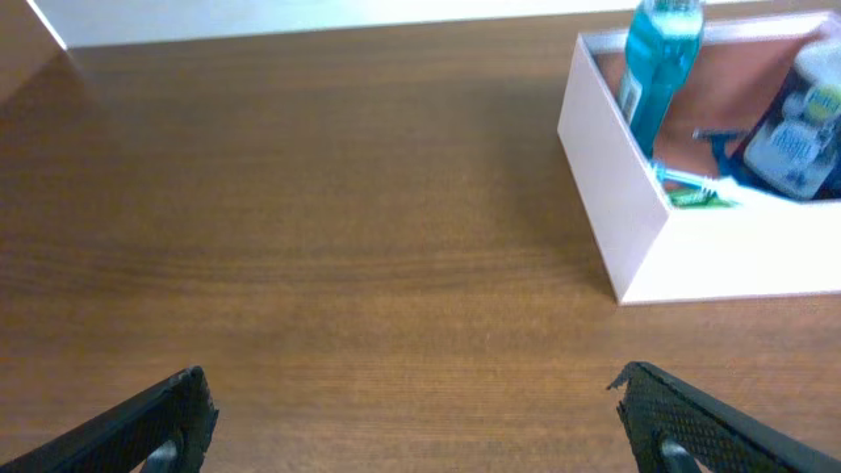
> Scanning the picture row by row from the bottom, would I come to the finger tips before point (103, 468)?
no
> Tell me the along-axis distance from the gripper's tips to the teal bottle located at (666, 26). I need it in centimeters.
21.2 centimeters
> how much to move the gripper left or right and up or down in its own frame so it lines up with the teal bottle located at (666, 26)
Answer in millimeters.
right by 147 millimeters, up by 74 millimeters
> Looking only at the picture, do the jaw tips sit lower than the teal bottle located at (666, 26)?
yes
